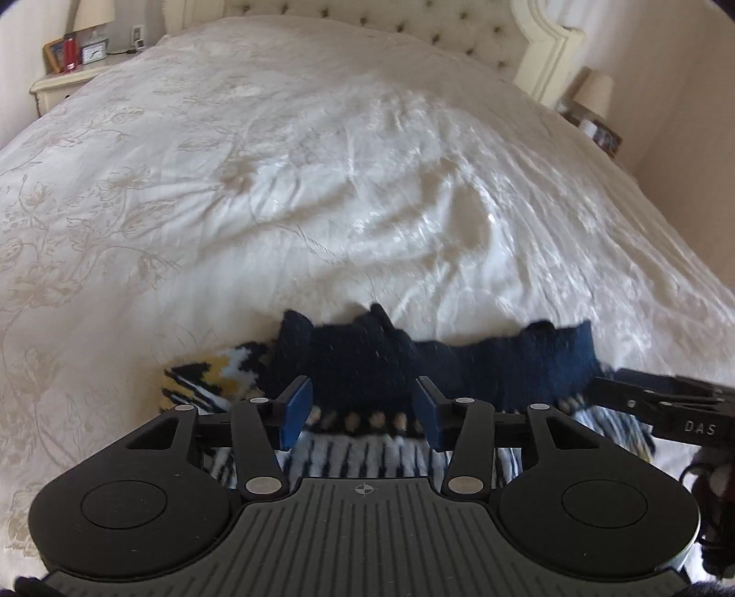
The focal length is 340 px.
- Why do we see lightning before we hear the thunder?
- Light travels much faster than sound, so the flash reaches us first.
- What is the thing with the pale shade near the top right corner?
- It is a lamp.
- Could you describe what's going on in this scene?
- A black robotic gripper is held over a bed with a pale, floral-patterned cover. A bundle of dark and patterned fabric lies on the bed in front of it. Bedside tables with lamps stand on either side of a padded headboard in the background.
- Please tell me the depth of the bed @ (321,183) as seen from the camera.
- 13.8 inches
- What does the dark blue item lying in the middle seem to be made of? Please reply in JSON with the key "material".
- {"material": "fabric"}
